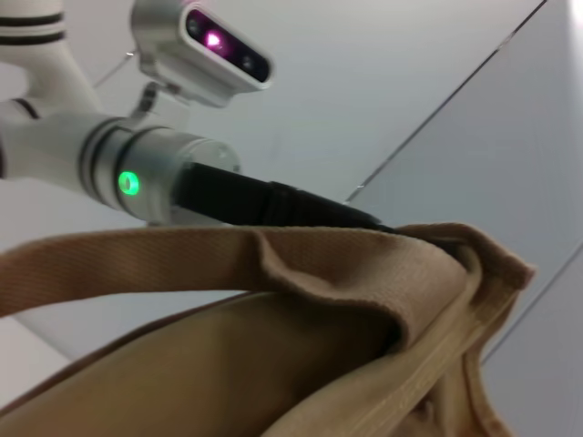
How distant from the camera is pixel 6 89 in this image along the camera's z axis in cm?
66.8

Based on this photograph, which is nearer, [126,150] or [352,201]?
[126,150]

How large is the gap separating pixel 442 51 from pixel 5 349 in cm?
80.5

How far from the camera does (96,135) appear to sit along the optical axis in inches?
12.17

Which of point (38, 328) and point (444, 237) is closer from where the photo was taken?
point (444, 237)

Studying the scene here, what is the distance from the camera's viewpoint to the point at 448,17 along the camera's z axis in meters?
0.930

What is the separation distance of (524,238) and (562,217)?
0.049 m

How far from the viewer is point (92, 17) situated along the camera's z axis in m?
0.685

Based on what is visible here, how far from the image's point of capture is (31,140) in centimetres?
34.4

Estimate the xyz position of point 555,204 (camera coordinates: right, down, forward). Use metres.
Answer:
(0.315, -0.019, 0.681)

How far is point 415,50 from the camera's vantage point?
91.6 cm

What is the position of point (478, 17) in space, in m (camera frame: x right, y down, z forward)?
(0.311, -0.348, 0.957)

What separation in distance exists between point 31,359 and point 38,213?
0.675 ft

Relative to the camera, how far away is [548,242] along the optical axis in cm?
65.1

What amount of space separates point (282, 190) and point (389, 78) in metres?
0.727

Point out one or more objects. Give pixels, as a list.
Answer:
- bag (301, 365)

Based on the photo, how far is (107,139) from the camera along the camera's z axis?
0.301m

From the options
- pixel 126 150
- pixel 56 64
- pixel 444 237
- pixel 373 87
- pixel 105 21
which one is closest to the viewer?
pixel 444 237
